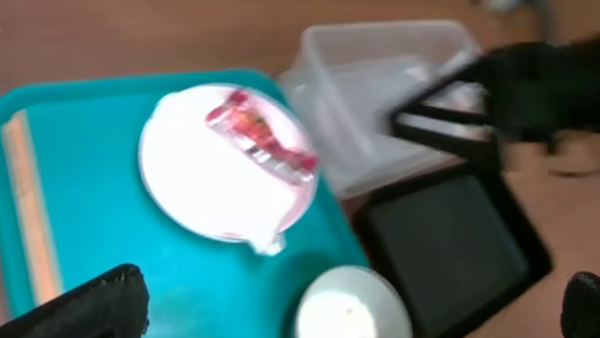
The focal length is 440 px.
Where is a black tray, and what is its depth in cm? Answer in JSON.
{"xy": [456, 246], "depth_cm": 58.6}
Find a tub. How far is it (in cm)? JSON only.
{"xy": [375, 93], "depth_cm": 65.9}
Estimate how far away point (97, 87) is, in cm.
43.5
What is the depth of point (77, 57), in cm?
45.6
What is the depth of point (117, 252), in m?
0.38
